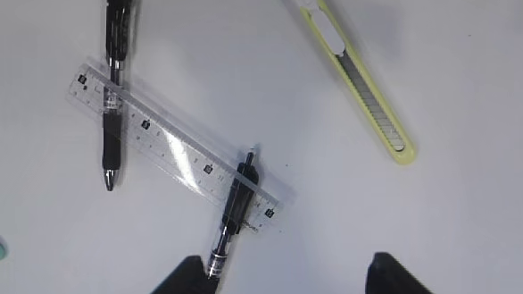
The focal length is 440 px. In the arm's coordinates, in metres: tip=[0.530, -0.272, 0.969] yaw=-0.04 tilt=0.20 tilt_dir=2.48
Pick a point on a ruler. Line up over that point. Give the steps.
Ruler: pixel (177, 152)
Going straight down, the gripper lands at: (322, 134)
Error right in the picture: about -0.095 m
Error up in the picture: about -0.013 m
Picture right, in the arm's axes = (cos(yaw), sin(yaw)) = (cos(-0.04), sin(-0.04)) = (0.999, -0.040)
Picture up, in the arm's axes = (-sin(yaw), cos(yaw)) = (0.040, 0.999)
Move = error right * picture right + error up * picture up = -0.095 * (0.999, -0.040) + (-0.013) * (0.040, 0.999) = (-0.095, -0.009) m
New position = tip + move = (0.530, -0.272) + (-0.095, -0.009) = (0.435, -0.281) m
Length of the move = sqrt((-0.095)^2 + (-0.009)^2) = 0.095 m
Lined up already (within 0.02 m)? 0.095 >= 0.02, so no
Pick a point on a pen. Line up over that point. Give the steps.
Pen: pixel (112, 155)
Going straight down, the gripper lands at: (322, 134)
Error right in the picture: about -0.140 m
Error up in the picture: about -0.018 m
Picture right, in the arm's axes = (cos(yaw), sin(yaw)) = (cos(-0.04), sin(-0.04)) = (0.999, -0.040)
Picture up, in the arm's axes = (-sin(yaw), cos(yaw)) = (0.040, 0.999)
Move = error right * picture right + error up * picture up = -0.140 * (0.999, -0.040) + (-0.018) * (0.040, 0.999) = (-0.141, -0.012) m
New position = tip + move = (0.530, -0.272) + (-0.141, -0.012) = (0.389, -0.284) m
Length of the move = sqrt((-0.141)^2 + (-0.012)^2) = 0.142 m
Lined up already (within 0.02 m)? 0.142 >= 0.02, so no
